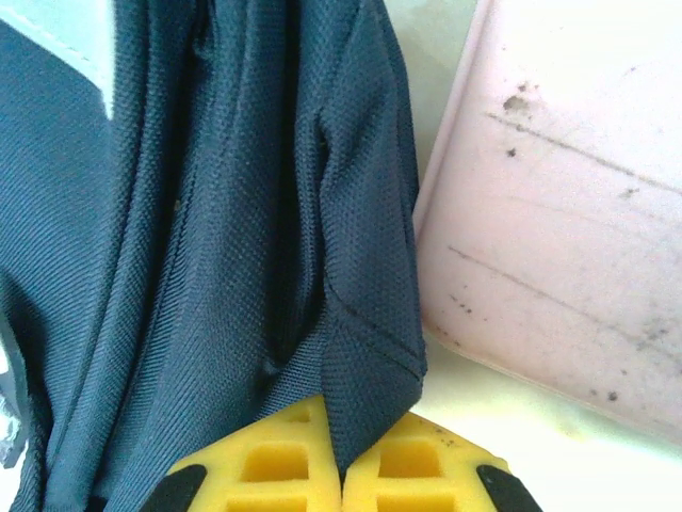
The surface at (562, 166) — depth?
Options: 5 cm | 19 cm | 10 cm | 37 cm
10 cm
The surface at (468, 373) — depth?
Options: 7 cm | 11 cm
11 cm
The surface at (469, 132) — depth?
Options: 62 cm | 19 cm | 11 cm | 34 cm
11 cm
The surface at (281, 291) — depth?
Options: 9 cm | 5 cm
9 cm
The surface at (85, 440) — depth?
Options: 2 cm | 7 cm | 4 cm | 11 cm
11 cm
The surface at (468, 222) — depth?
Options: 11 cm | 34 cm | 19 cm | 6 cm
11 cm
How far from the camera would you say the surface at (648, 46) is?
Options: 9 cm | 2 cm | 4 cm
9 cm
